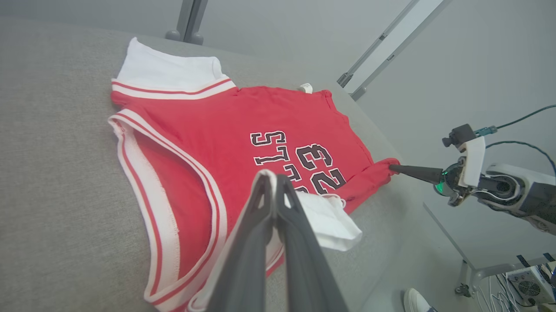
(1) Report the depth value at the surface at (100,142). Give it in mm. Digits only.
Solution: 181
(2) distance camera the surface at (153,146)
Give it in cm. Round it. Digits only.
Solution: 20
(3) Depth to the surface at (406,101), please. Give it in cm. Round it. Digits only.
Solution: 107
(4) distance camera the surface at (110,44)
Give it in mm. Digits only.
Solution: 260
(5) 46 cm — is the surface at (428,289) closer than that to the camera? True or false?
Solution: False.
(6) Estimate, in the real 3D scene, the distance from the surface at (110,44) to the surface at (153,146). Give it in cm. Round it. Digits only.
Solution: 17
